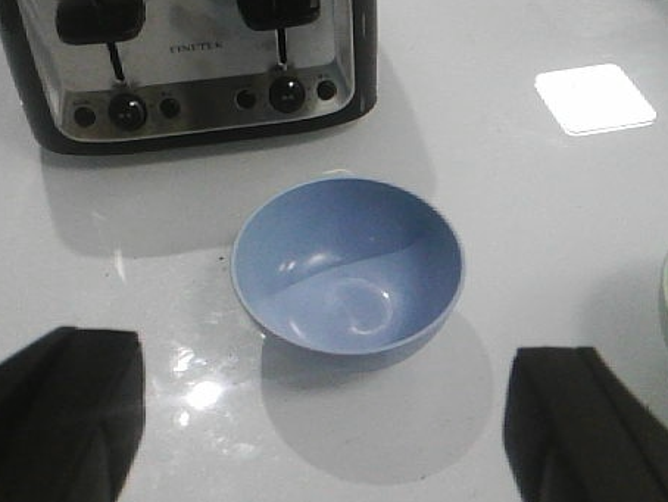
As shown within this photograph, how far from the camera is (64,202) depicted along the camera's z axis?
0.522 m

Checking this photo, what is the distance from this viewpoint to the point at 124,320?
45.3cm

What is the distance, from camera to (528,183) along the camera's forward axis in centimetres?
52.9

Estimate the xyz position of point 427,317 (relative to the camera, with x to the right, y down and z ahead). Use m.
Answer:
(0.053, 0.038, 0.414)

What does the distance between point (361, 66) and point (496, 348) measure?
0.744ft

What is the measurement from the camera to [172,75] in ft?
1.661

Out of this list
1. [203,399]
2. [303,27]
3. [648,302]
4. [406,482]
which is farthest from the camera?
[303,27]

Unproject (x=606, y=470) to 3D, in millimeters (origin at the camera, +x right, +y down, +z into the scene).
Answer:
(31, 25, 83)

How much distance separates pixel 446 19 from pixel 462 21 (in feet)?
0.050

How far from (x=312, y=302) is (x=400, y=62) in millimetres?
279

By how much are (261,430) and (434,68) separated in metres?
0.365

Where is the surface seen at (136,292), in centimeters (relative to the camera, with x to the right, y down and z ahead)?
(-12.8, 2.6, 46.8)

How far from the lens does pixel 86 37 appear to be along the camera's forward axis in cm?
45.4

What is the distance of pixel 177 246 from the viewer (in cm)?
49.3

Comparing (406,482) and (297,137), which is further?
(297,137)

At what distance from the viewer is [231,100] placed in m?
0.523

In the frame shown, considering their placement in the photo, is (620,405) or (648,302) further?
(648,302)

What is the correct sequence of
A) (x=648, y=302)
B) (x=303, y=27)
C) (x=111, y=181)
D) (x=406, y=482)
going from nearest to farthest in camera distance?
(x=406, y=482)
(x=648, y=302)
(x=303, y=27)
(x=111, y=181)

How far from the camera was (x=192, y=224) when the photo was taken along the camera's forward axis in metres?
0.507

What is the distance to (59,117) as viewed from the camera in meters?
0.508

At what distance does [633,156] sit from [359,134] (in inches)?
8.20

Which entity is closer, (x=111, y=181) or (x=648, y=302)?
(x=648, y=302)

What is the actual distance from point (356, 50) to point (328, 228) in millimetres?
140
